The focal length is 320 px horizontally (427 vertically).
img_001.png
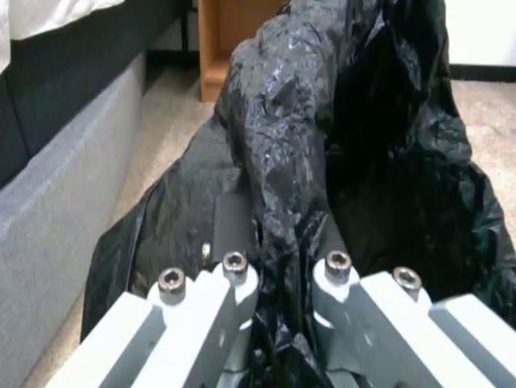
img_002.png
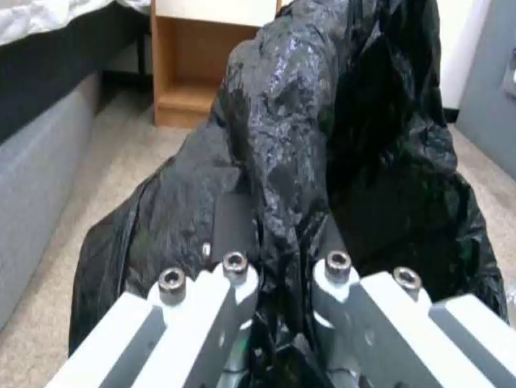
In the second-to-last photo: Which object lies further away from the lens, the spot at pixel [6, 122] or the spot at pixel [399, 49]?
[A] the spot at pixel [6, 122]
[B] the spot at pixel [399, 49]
A
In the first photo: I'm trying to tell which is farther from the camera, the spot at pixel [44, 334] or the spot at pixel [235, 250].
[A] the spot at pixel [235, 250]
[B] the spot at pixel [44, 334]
B
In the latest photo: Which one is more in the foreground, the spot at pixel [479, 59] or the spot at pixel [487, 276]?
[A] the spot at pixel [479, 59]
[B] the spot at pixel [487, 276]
B
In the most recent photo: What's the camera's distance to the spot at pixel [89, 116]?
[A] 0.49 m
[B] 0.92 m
B
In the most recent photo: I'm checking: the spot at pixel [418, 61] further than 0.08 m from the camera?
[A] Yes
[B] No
A
